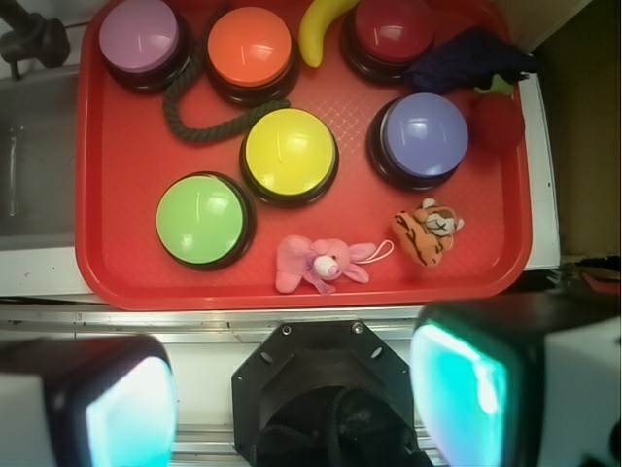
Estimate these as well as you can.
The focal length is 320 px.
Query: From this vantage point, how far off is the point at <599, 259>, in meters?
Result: 0.270
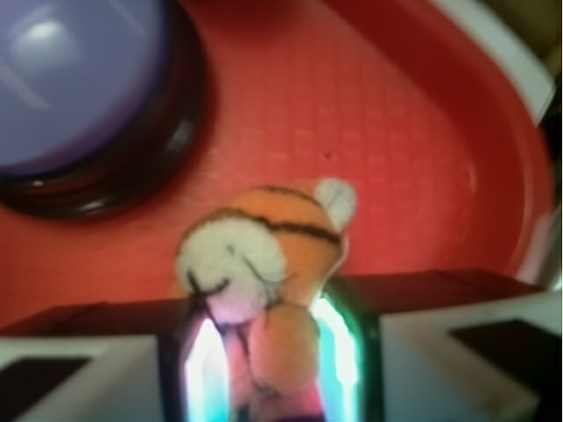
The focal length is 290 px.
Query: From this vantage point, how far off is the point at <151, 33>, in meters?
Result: 0.064
